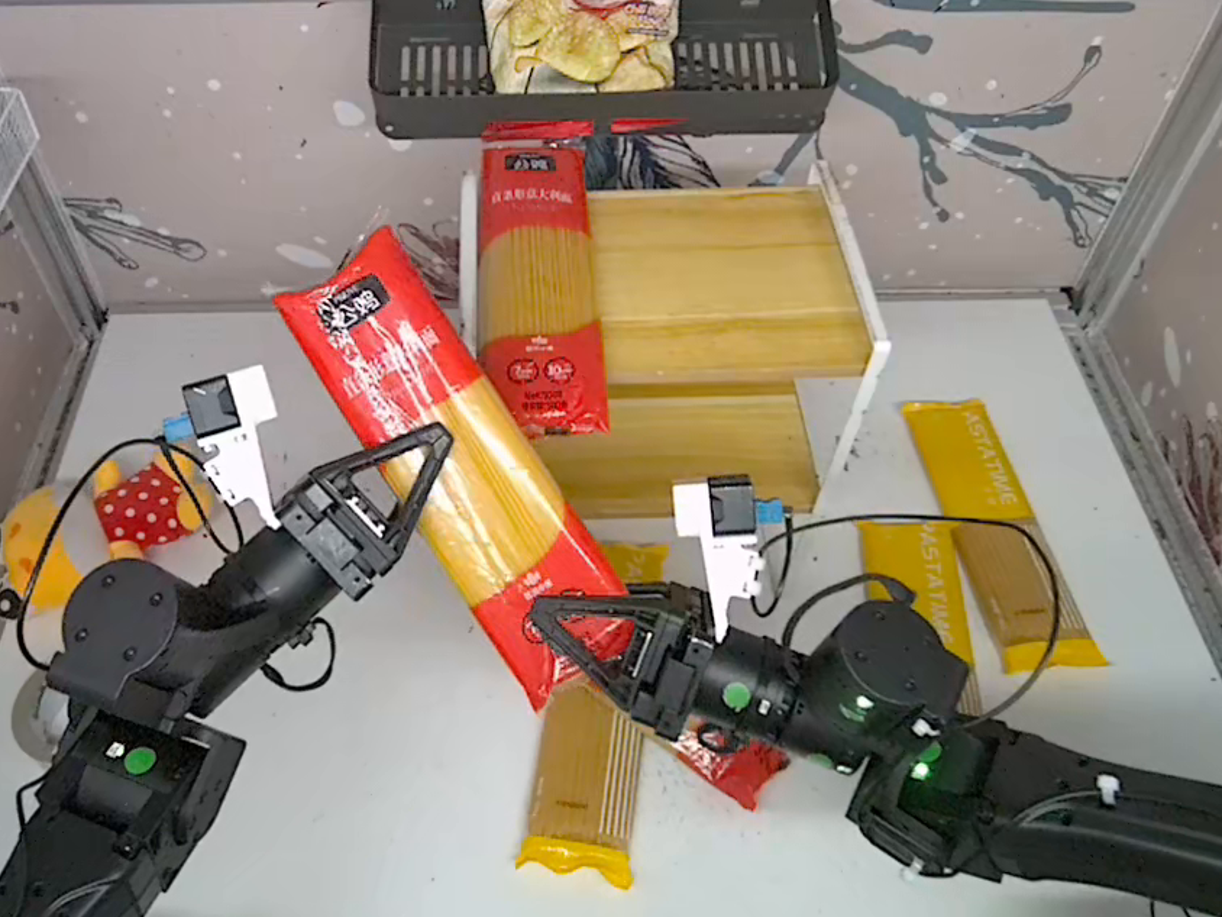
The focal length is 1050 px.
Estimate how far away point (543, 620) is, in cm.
62.3
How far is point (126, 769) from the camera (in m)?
0.54
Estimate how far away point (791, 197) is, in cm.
84.8
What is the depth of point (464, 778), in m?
0.89
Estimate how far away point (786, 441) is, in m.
0.90
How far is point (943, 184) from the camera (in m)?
1.18
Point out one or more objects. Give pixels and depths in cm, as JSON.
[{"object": "black hanging wire basket", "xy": [757, 57], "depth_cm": 95.9}]
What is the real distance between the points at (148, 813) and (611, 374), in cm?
38.9
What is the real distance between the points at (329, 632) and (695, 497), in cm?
22.5
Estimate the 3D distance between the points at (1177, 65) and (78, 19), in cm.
107.6
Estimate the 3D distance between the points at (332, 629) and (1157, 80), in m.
0.99
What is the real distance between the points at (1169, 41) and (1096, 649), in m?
0.59
